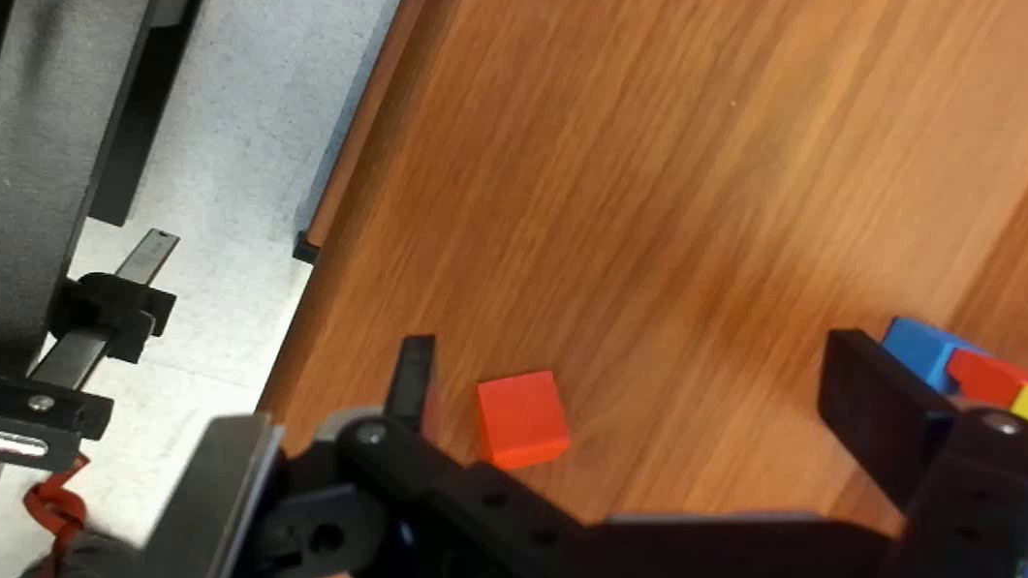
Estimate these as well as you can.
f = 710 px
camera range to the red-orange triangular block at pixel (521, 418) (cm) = 25.5
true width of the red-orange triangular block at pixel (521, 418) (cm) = 3.1
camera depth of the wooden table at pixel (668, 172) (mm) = 250
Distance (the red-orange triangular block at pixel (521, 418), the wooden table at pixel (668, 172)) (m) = 0.102
